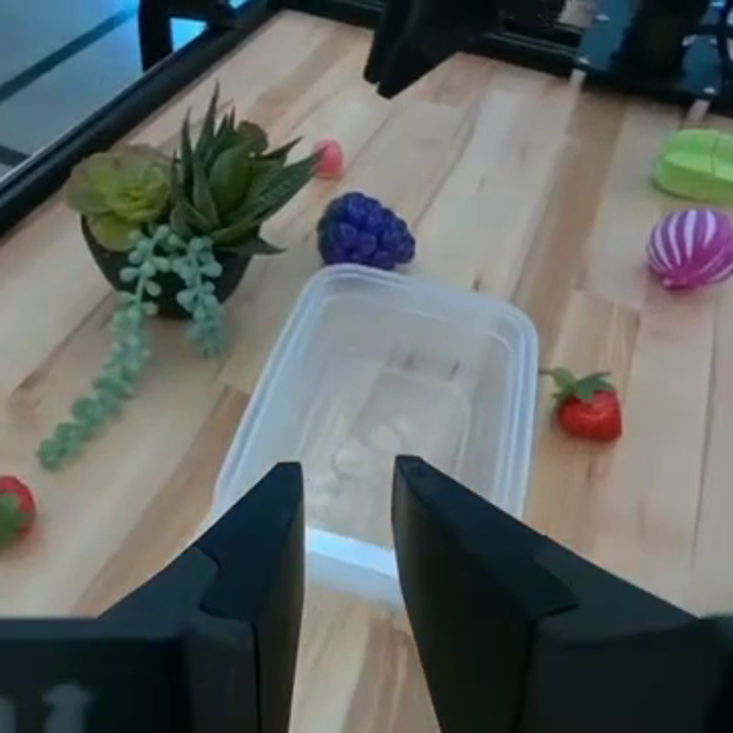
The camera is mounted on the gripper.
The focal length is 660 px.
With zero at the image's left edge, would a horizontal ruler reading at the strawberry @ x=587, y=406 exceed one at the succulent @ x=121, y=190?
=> Yes
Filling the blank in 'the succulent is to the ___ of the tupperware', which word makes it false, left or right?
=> Right
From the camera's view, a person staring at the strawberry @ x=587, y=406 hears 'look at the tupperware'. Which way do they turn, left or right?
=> Left
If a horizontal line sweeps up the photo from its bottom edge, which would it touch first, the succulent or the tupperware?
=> The tupperware
